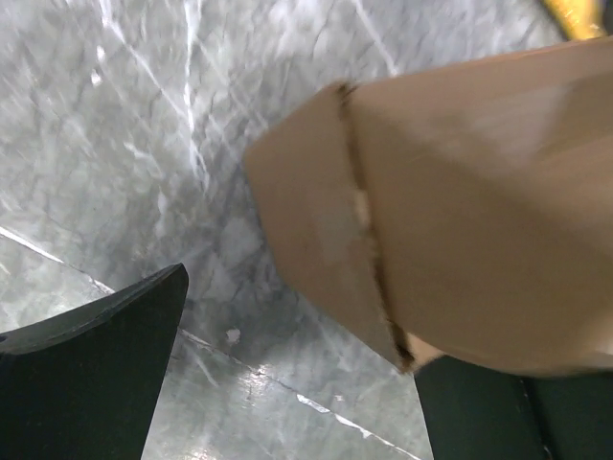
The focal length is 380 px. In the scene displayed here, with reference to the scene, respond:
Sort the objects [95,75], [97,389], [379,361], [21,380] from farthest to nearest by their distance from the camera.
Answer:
[379,361], [95,75], [97,389], [21,380]

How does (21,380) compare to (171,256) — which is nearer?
(21,380)

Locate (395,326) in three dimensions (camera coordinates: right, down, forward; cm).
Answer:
(1.9, 1.9, 7.8)

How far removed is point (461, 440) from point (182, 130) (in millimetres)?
148

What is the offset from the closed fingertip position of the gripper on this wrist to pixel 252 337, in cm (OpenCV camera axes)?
(-1.8, 3.0, 2.0)

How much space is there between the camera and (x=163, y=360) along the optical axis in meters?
0.127

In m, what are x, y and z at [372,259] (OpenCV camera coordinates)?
(0.014, 0.005, 0.076)

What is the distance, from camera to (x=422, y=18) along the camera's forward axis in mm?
196

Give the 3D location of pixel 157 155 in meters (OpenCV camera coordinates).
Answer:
(-0.062, -0.032, 0.158)

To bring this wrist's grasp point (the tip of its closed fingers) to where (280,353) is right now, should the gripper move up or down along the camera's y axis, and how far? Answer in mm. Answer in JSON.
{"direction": "down", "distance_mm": 38}

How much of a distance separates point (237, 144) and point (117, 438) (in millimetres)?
118

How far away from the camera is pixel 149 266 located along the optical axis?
0.157 metres

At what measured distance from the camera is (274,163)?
4.74 inches

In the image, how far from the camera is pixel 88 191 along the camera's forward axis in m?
0.150

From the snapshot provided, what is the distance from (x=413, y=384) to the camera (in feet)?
0.636

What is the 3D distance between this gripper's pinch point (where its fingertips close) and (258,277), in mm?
26

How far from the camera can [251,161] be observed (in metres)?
0.150

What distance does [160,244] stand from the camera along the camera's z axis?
0.158 metres

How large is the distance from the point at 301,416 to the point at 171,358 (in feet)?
0.217

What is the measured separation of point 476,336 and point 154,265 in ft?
0.435

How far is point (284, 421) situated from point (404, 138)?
0.154 metres

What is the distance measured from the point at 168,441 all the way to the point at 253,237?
94 millimetres

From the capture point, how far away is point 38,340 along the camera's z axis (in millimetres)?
76

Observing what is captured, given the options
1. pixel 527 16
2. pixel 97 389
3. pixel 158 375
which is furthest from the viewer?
pixel 527 16

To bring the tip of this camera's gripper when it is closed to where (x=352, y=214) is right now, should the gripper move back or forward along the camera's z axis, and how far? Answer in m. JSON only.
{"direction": "back", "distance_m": 0.072}

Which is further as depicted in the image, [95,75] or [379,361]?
[379,361]
